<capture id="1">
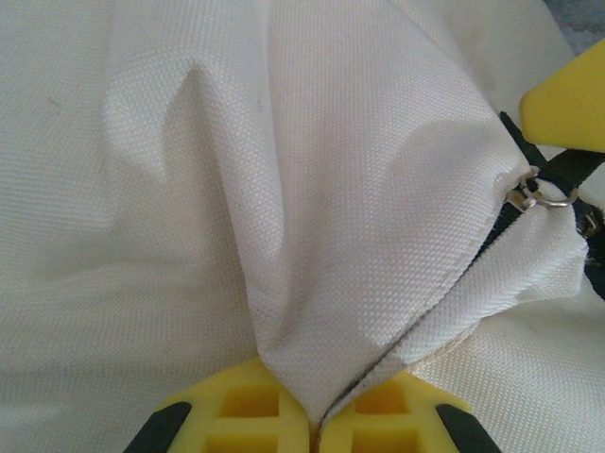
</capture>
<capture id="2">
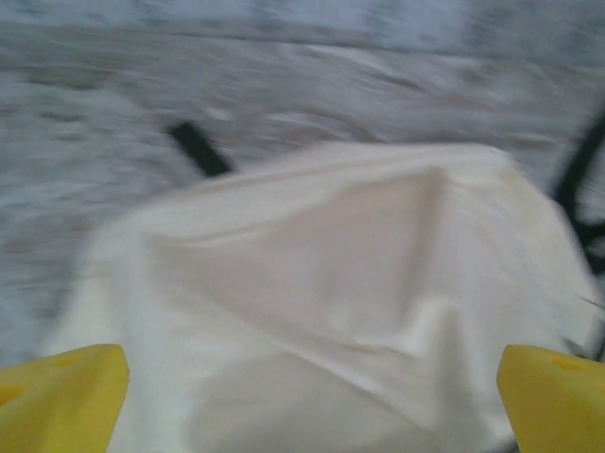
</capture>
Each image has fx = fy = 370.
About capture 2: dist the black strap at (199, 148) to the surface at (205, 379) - 201 millimetres
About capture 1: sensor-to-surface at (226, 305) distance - 107 millimetres
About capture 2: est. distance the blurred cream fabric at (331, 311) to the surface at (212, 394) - 88 millimetres
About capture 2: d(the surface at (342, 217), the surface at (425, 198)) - 61 millimetres
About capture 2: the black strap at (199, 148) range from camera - 334 millimetres
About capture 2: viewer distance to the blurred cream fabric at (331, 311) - 240 millimetres
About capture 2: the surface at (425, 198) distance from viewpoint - 269 millimetres
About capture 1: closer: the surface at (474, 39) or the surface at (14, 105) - the surface at (14, 105)
